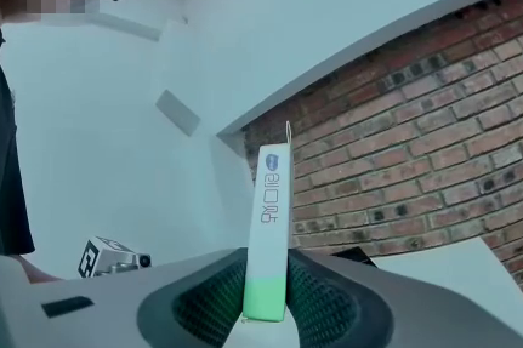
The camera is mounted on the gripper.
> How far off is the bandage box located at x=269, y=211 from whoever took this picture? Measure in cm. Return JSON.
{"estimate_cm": 11.0}
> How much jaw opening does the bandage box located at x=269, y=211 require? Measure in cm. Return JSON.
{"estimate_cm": 2.3}
